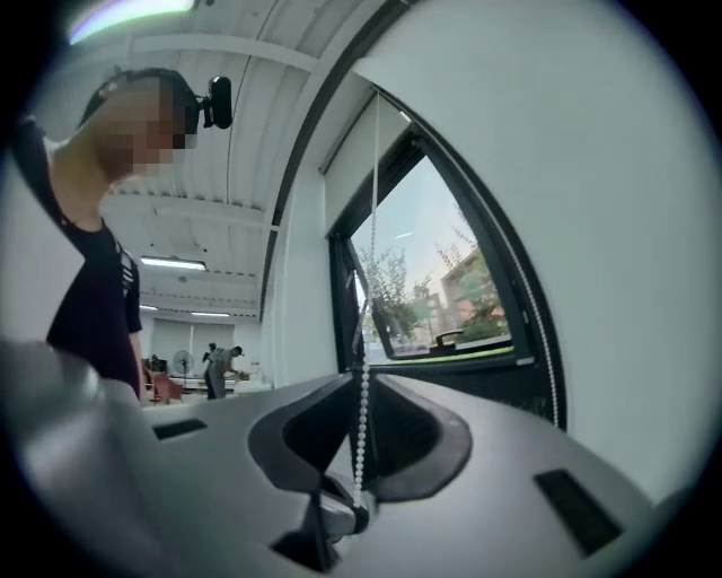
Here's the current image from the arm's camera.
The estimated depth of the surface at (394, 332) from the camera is 814 mm.
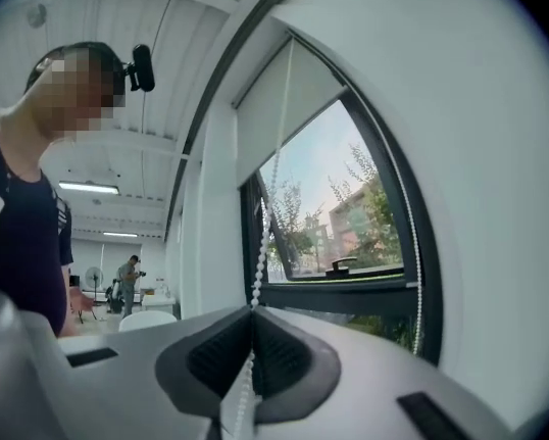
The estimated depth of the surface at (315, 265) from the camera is 757 mm.
